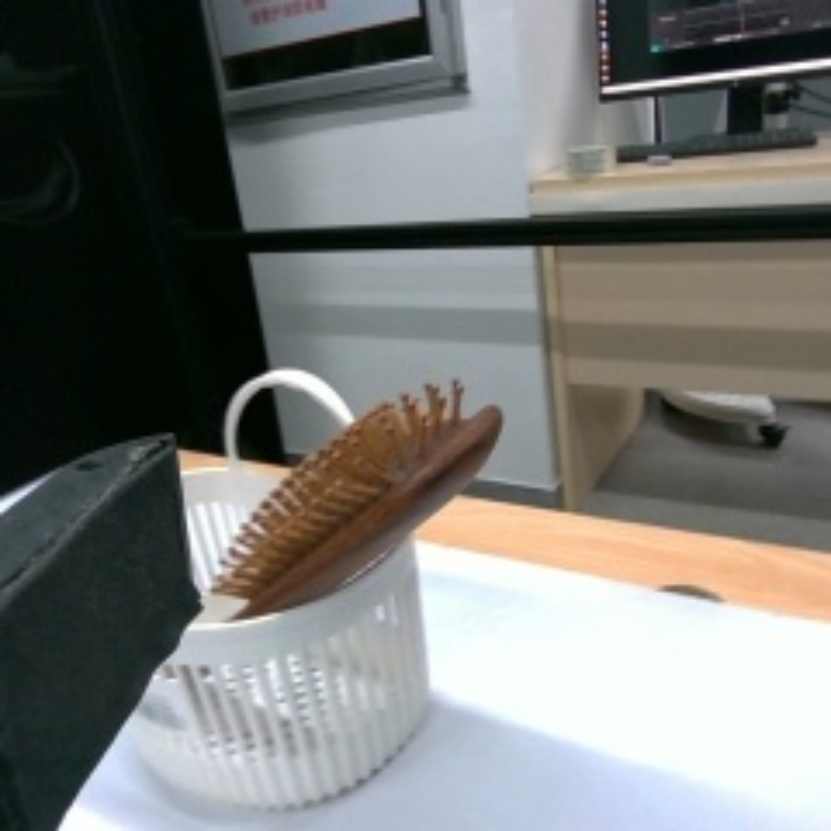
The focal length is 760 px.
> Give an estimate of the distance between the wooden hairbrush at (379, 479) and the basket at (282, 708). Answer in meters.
0.107 m
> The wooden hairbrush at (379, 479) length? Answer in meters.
0.107 m
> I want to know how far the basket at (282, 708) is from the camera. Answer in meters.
0.285 m
